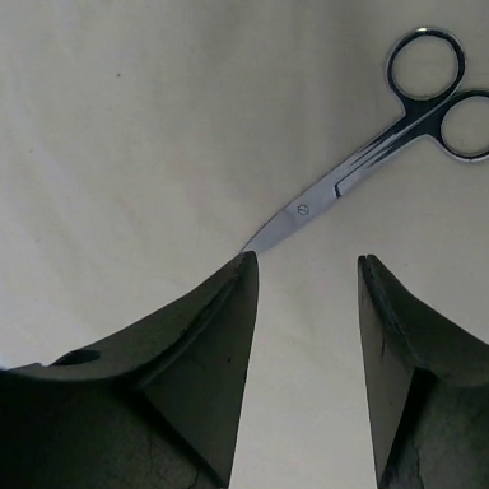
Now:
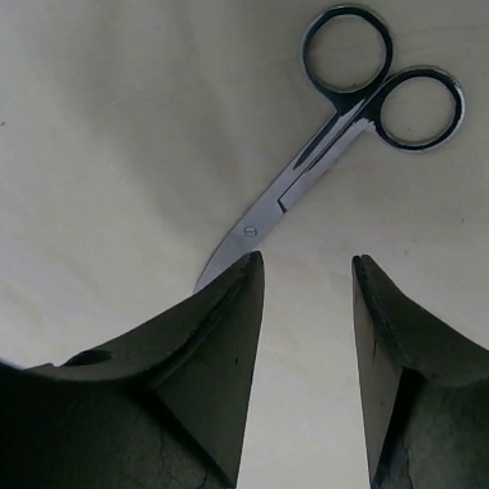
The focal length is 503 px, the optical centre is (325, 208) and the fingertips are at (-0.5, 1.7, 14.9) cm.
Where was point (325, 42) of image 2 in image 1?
[409, 56]
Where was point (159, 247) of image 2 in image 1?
[216, 213]
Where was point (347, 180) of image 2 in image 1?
[399, 178]
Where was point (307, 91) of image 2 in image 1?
[385, 92]
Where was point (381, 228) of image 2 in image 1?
[420, 228]
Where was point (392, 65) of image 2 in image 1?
[460, 83]
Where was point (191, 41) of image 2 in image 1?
[300, 35]
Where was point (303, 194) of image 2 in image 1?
[359, 183]
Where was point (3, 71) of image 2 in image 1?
[133, 31]
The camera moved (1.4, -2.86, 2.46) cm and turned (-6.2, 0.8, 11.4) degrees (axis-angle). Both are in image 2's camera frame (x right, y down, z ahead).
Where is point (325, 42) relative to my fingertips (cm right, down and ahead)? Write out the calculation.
Same point in image 1: (409, 56)
Lens distortion: small
Corrected for the turn = (409, 56) rotated by (6.2, -0.8, -11.4) degrees = (367, -19)
Parallax in y = -19 - 42 = -61 px
Pixels from centre = -19 - 208 = -227 px
Depth = (focal length * move down - pixels from centre * move ahead) / parallax = (503 * (-2.86) - (-227) * 2.46) / (-61) = (-1438.58 - (-558.42)) / (-61) = -880.16 / (-61) = 14.4 cm
Right of the camera = (x - centre x) * depth / focal length = (325 - 325) * 14.4 / 503 = 0.0 cm
Down from the camera = (y - centre y) * depth / focal length = (42 - 208) * 14.4 / 503 = -4.8 cm
Offset = (right, down, depth) - fingertips = (0.0, -4.8, 14.4) - (-0.5, 1.7, 14.9) = (0.5, -6.5, -0.5) cm
Would closing now pinch that exact spot? no
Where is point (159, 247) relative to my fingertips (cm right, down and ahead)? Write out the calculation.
Same point in image 1: (216, 213)
Lens distortion: small
Corrected for the turn = (216, 213) rotated by (6.2, -0.8, -11.4) degrees = (206, 181)
Parallax in y = 181 - 247 = -66 px
Pixels from centre = 181 - 208 = -27 px
Depth = (focal length * move down - pixels from centre * move ahead) / parallax = (503 * (-2.86) - (-27) * 2.46) / (-66) = (-1438.58 - (-66.42)) / (-66) = -1372.16 / (-66) = 20.8 cm
Right of the camera = (x - centre x) * depth / focal length = (159 - 325) * 20.8 / 503 = -6.9 cm
Down from the camera = (y - centre y) * depth / focal length = (247 - 208) * 20.8 / 503 = 1.6 cm
Offset = (right, down, depth) - fingertips = (-6.9, 1.6, 20.8) - (-0.5, 1.7, 14.9) = (-6.4, -0.1, 5.9) cm
Would closing now pinch that exact spot? no
